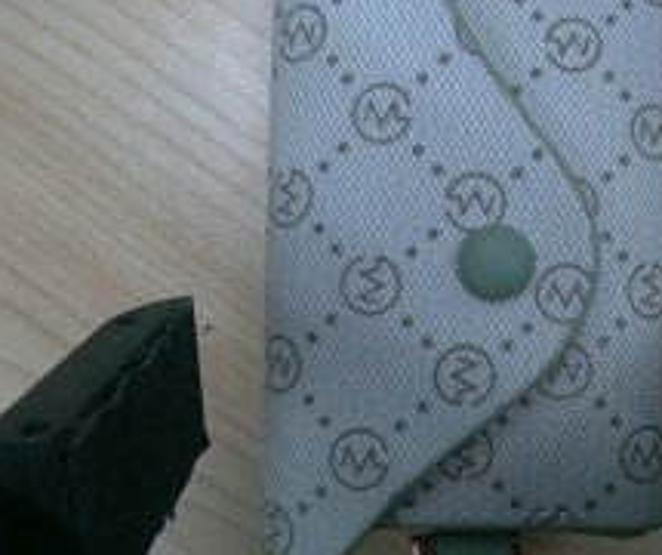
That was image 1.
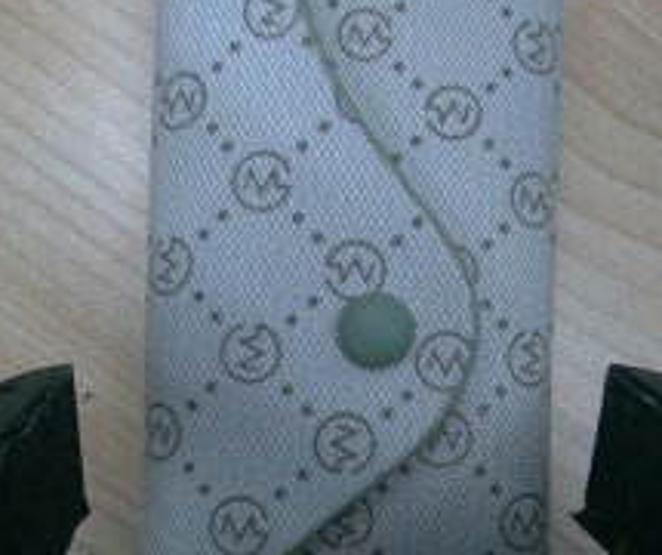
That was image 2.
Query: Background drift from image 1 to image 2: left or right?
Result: left
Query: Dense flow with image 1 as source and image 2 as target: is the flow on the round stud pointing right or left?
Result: left
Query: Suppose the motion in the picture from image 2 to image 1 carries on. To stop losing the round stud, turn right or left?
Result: right
